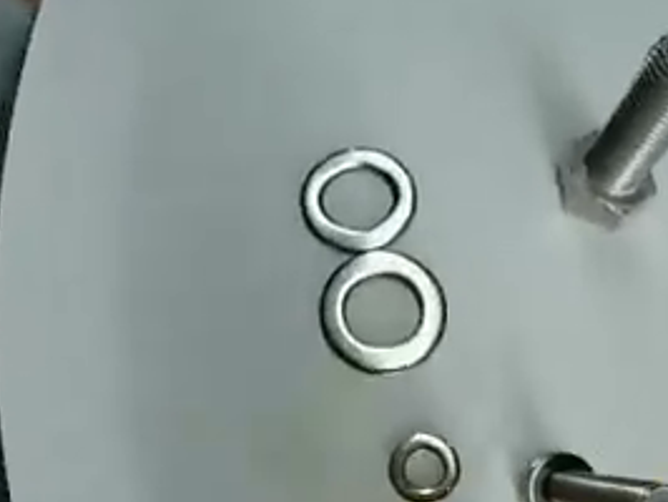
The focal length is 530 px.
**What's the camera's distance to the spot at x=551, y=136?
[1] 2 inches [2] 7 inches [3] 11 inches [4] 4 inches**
[2]

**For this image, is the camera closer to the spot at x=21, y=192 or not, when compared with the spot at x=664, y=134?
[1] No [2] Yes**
[1]

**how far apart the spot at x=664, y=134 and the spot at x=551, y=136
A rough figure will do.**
2 inches

